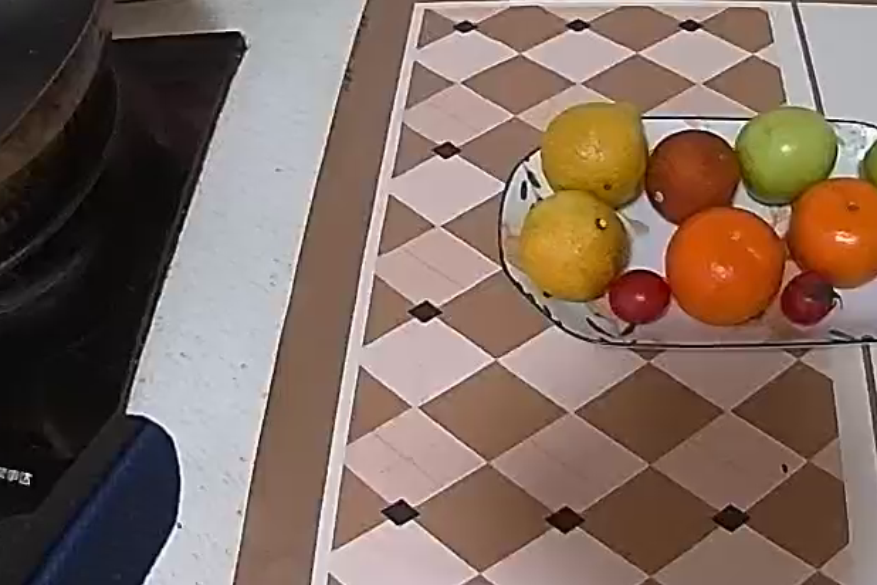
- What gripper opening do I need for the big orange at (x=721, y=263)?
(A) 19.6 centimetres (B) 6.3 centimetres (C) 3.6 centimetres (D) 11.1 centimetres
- B
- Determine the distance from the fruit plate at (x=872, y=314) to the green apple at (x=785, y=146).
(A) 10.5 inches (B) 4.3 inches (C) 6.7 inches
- B
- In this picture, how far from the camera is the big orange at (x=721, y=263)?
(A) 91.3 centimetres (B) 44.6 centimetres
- B
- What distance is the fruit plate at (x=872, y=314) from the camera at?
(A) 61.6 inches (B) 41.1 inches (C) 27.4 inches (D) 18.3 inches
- D
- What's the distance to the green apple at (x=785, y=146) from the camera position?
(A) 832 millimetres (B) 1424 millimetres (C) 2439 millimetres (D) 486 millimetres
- D
